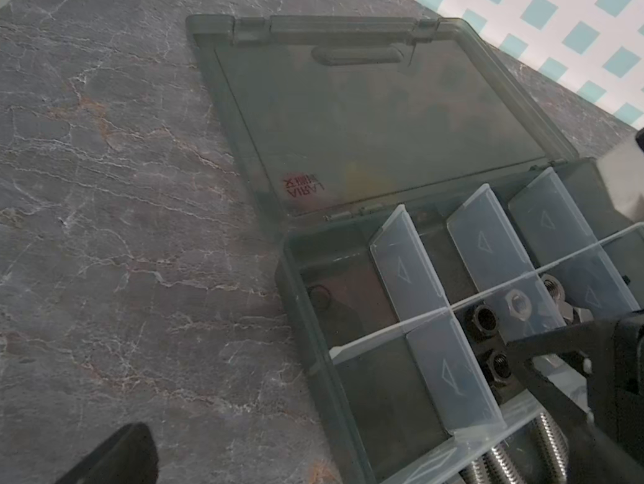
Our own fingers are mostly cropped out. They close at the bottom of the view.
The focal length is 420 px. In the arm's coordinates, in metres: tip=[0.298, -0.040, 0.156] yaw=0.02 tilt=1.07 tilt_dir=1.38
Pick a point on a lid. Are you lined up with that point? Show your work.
Lid: pixel (366, 110)
Spot straight below the gripper: (248, 477)
Gap right in the image ≈ 0.068 m
Gap up in the image ≈ 0.257 m
Image right, in the arm's axes = (cos(yaw), sin(yaw)) = (cos(0.02), sin(0.02)) = (1.000, 0.020)
Image up, in the arm's axes = (-sin(yaw), cos(yaw)) = (-0.020, 1.000)
Move = gap right × image right + gap up × image up = 0.068 × (1.000, 0.020) + 0.257 × (-0.020, 1.000) = (0.063, 0.258) m
Target = tip + move = (0.298, -0.040) + (0.063, 0.258) = (0.361, 0.218) m
Length of the move = √(0.063² + 0.258²) = 0.266 m
Lined up (within 0.02 m)? 0.266 ≥ 0.02, so no
